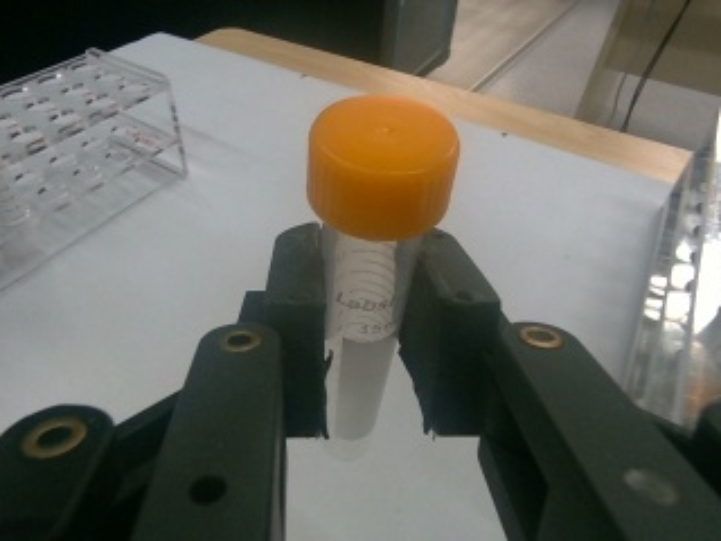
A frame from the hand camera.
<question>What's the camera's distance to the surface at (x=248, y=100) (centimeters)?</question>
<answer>about 43.0 centimeters</answer>
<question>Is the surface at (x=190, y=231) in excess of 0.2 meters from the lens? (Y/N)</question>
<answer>Y</answer>
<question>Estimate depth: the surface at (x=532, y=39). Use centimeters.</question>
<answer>about 242.9 centimeters</answer>
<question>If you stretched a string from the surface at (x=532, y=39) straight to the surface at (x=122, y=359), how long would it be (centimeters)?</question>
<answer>about 266.0 centimeters</answer>
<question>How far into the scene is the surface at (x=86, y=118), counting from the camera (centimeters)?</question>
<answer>about 26.6 centimeters</answer>
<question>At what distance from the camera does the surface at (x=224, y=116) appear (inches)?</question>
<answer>about 16.0 inches</answer>
